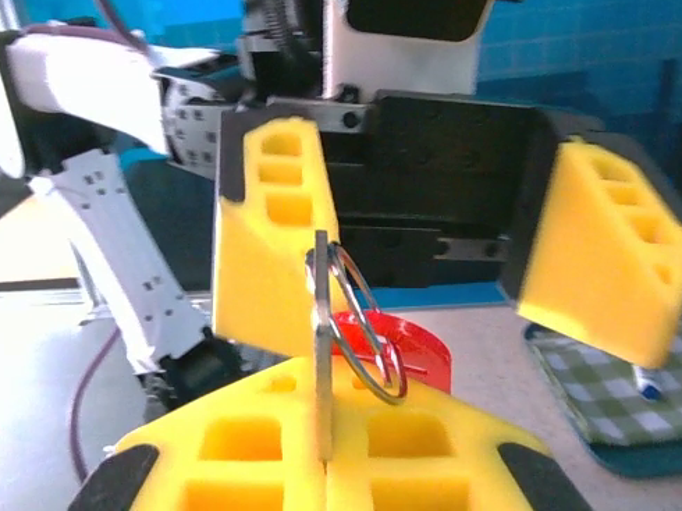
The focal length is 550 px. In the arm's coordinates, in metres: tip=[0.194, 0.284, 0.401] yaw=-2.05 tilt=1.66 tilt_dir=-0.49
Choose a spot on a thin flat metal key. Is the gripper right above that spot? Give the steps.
Thin flat metal key: pixel (323, 362)
Where the gripper would land: below the picture
Error right in the picture ~ 0.001 m
Error up in the picture ~ -0.020 m (as if seen from straight overhead; perspective puts the point's pixel above the landing spot)
Picture right, in the arm's axes = (cos(yaw), sin(yaw)) = (cos(-2.05), sin(-2.05)) = (-0.461, -0.887)
Picture up, in the arm's axes = (-sin(yaw), cos(yaw)) = (0.887, -0.461)
Move = error right * picture right + error up * picture up = 0.001 * (-0.461, -0.887) + (-0.020) * (0.887, -0.461) = (-0.018, 0.008) m
Target = tip + move = (0.194, 0.284) + (-0.018, 0.008) = (0.176, 0.292) m
Distance to move = sqrt((-0.018)**2 + 0.008**2) = 0.01970 m
Lined up (within 0.02 m)? 0.01970 < 0.02, so yes
